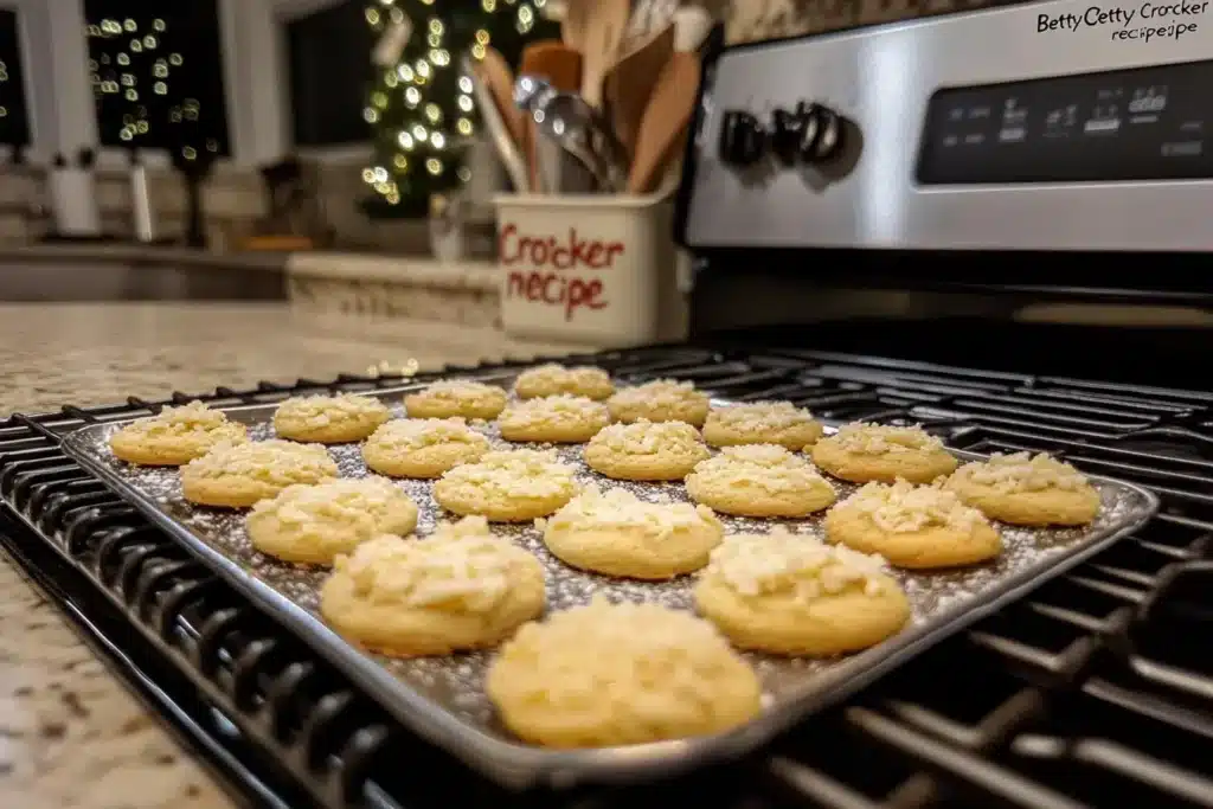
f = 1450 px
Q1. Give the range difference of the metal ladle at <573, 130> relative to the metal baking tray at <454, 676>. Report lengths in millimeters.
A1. In this image, the metal ladle at <573, 130> is behind the metal baking tray at <454, 676> by roughly 598 mm.

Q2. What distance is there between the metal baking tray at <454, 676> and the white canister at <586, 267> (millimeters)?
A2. distance from the metal baking tray at <454, 676> to the white canister at <586, 267> is roughly 661 mm

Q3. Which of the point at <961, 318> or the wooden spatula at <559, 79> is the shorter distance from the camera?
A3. Looking at the point at <961, 318> and the wooden spatula at <559, 79>, the camera sits closer to the point at <961, 318>.

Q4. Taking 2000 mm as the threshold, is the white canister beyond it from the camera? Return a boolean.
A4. False

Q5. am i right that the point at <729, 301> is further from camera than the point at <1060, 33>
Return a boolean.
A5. True

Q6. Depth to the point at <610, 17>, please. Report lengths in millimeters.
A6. In this image, the depth of the point at <610, 17> is roughly 1239 mm.

